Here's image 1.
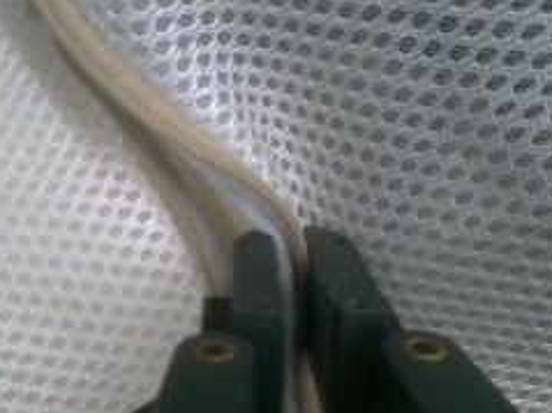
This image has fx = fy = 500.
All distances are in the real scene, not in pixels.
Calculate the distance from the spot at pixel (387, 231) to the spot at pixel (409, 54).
3.2 cm

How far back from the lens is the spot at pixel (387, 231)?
9.7 cm

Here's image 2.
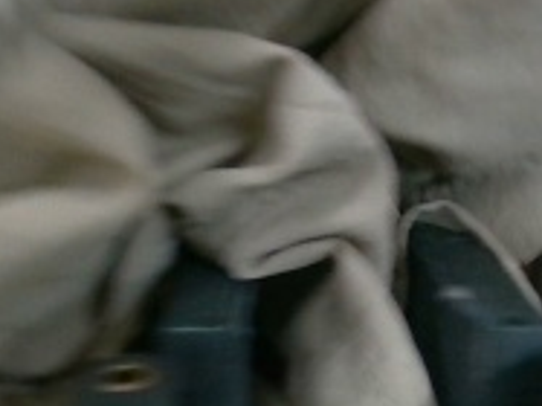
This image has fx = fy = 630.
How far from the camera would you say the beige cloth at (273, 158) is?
8.3 cm

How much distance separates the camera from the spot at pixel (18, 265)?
7.9 cm

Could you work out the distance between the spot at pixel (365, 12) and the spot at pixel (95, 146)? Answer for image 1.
5.6 cm

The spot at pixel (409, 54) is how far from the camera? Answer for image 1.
8.9 cm

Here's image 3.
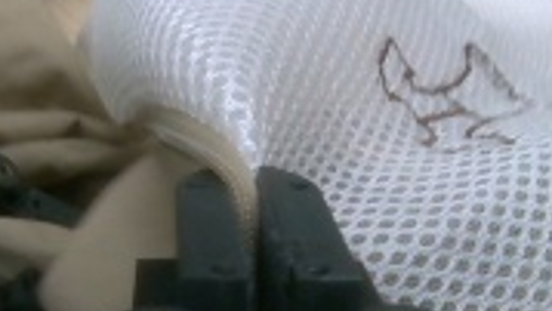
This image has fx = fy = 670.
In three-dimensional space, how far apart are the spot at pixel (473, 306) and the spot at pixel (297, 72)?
6.4 cm

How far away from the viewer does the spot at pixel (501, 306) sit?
13.6 cm

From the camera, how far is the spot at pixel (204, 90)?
12.7 cm

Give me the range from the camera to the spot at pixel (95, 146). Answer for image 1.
9.7 cm

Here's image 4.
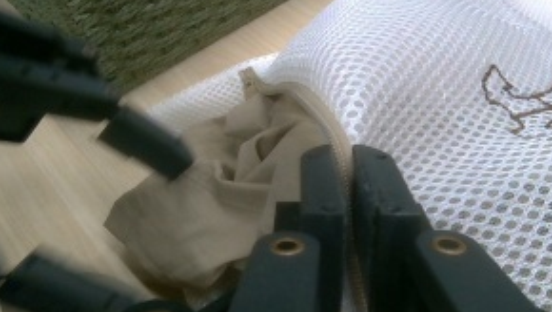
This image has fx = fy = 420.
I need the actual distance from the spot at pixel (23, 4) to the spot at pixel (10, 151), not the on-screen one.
13.0 cm

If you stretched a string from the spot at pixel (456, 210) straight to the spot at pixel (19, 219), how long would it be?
25.8 cm

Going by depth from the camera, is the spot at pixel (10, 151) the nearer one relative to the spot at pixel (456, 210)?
No

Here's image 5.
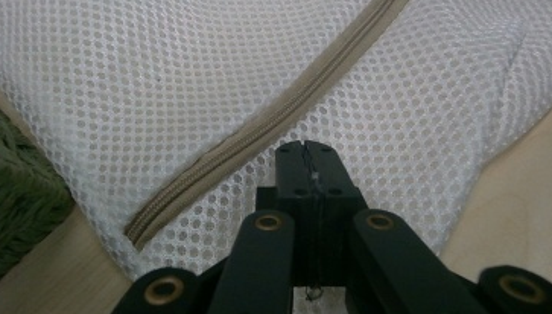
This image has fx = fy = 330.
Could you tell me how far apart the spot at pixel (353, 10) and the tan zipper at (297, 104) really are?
4.9 cm

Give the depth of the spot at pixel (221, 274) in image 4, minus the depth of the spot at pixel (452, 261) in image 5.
10.7 cm

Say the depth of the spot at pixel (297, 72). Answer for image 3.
16.1 cm

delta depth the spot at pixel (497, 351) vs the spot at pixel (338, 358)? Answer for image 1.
2.5 cm

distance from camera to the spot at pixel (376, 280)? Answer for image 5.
5.8 cm

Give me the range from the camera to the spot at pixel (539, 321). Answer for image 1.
9.6 cm

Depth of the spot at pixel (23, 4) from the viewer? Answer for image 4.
34.8 cm

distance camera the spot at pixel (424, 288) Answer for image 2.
8.7 cm

